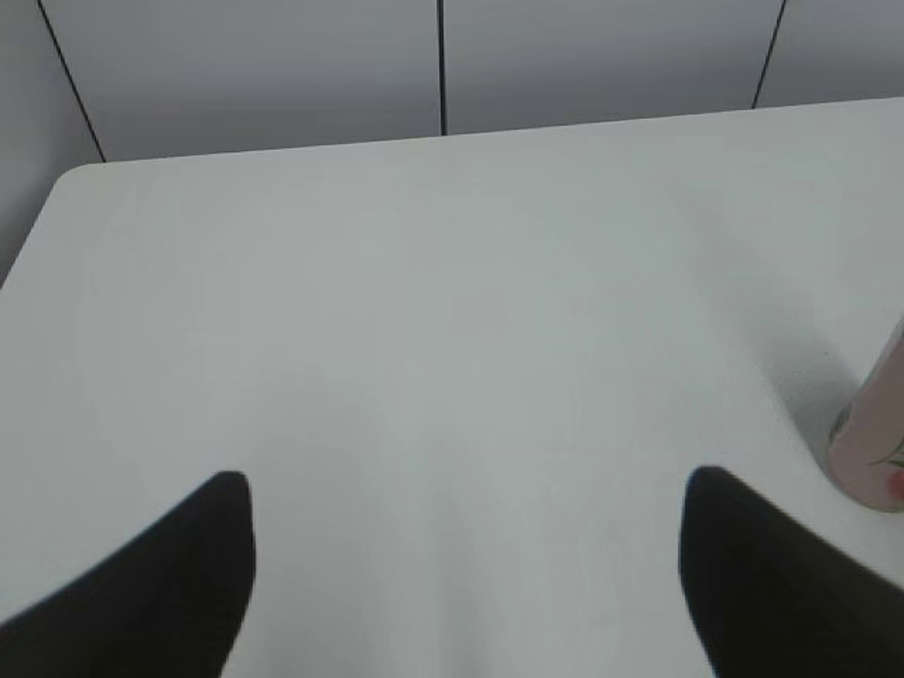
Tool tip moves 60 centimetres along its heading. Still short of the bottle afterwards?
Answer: no
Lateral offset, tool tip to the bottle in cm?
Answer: From here, 22.8 centimetres to the right.
